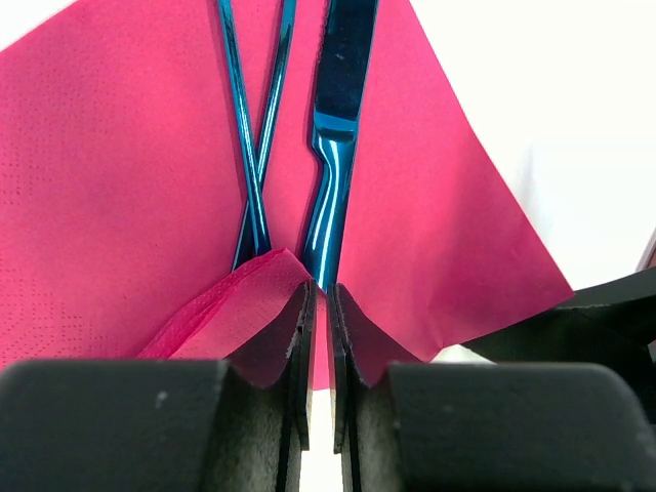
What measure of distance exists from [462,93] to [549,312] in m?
0.104

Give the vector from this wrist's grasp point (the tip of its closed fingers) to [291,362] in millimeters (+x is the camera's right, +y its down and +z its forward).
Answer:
(-4, 5, -69)

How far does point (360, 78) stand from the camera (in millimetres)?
152

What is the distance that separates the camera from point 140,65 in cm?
12.7

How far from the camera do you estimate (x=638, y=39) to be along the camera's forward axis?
0.210 meters

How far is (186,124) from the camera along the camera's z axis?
0.136m

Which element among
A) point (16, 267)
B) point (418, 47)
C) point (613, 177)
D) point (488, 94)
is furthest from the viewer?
point (613, 177)

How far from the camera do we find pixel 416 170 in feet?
0.570

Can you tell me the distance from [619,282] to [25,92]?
0.761ft

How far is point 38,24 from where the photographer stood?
114 millimetres

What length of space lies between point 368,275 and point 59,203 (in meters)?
0.118

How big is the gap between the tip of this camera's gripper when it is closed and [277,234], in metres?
0.031

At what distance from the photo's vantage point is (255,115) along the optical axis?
144 mm

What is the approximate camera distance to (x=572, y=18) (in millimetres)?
189

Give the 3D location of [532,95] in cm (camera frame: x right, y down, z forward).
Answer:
(9.8, -7.3, 19.2)

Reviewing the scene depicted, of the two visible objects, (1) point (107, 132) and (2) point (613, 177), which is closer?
(1) point (107, 132)

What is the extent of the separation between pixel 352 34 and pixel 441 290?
11.7 centimetres

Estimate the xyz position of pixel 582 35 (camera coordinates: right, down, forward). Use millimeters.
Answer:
(124, -104, 194)

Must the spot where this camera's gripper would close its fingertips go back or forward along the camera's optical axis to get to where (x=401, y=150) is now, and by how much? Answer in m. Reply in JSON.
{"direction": "forward", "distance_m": 0.020}

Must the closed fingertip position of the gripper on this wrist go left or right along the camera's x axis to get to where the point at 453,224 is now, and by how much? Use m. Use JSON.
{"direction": "right", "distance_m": 0.060}

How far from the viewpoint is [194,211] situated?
0.144 meters

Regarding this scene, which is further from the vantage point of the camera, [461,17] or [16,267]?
[461,17]

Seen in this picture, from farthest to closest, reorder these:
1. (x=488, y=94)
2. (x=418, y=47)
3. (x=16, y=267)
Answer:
(x=488, y=94) > (x=418, y=47) > (x=16, y=267)

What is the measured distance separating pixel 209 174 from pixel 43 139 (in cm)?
5.0

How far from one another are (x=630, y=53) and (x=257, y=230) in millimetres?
218

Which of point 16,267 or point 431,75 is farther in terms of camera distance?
point 431,75

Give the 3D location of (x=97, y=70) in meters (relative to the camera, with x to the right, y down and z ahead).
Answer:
(-0.071, -0.055, 0.123)
